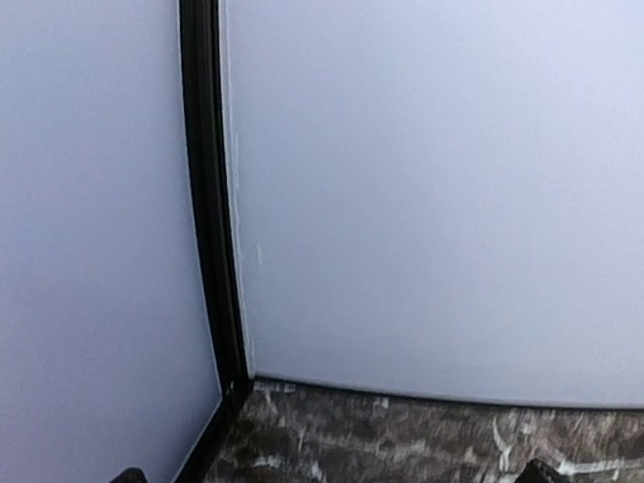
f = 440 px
- I'd like to know the distance between the surface at 32,178 and the surface at 46,8.
- Approximately 11.0 cm.
- Now determine: the surface at 396,304 or the surface at 109,370, which is farther from the camera?
- The surface at 396,304.
- Which sits closer to the camera, the surface at 311,207 or the surface at 32,178, in this frame?
- The surface at 32,178.
- I'd like the distance from the camera to the surface at 367,190.
- Approximately 42.1 cm.
- how far away is the surface at 600,296 from the surface at 311,207
- Approximately 32.5 cm.
- From where this photo was taken, how far away is the surface at 46,8?
- Approximately 21.0 cm.
- Determine the distance from the surface at 367,190 to the surface at 109,370.
- Approximately 28.4 cm.
- What is the distance between the camera and the surface at 600,296?
- Approximately 39.9 cm.
